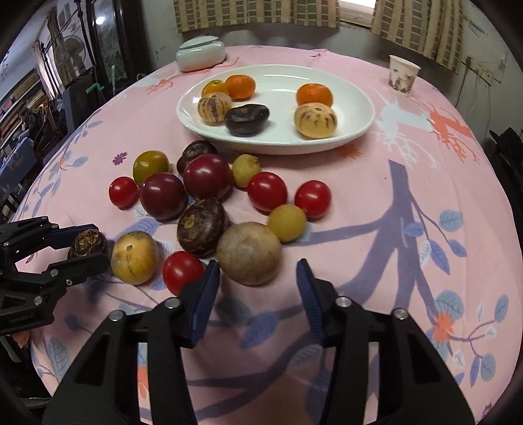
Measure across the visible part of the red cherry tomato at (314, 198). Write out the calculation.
Physical size ~ 2.7 cm
Edge pixels: (301, 185), (326, 211)
Apparent size = sqrt((326 - 301)**2 + (211 - 185)**2) = 36 px
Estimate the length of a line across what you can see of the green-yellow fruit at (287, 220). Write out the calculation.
Physical size ~ 2.6 cm
Edge pixels: (276, 208), (300, 235)
Apparent size = sqrt((300 - 276)**2 + (235 - 208)**2) = 36 px
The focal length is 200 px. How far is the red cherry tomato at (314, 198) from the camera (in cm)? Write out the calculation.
Depth = focal length * physical size / apparent size = 200 * 2.7 / 36 = 15.0 cm
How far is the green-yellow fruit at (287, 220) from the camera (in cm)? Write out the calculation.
Depth = focal length * physical size / apparent size = 200 * 2.6 / 36 = 14.4 cm
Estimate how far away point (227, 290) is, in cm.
12.8
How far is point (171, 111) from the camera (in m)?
0.274
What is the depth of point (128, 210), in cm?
17.3
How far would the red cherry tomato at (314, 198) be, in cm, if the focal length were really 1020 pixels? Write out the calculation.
Depth = focal length * physical size / apparent size = 1020 * 2.7 / 36 = 76.5 cm
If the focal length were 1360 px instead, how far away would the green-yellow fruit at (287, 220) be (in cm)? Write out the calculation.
Depth = focal length * physical size / apparent size = 1360 * 2.6 / 36 = 98.2 cm
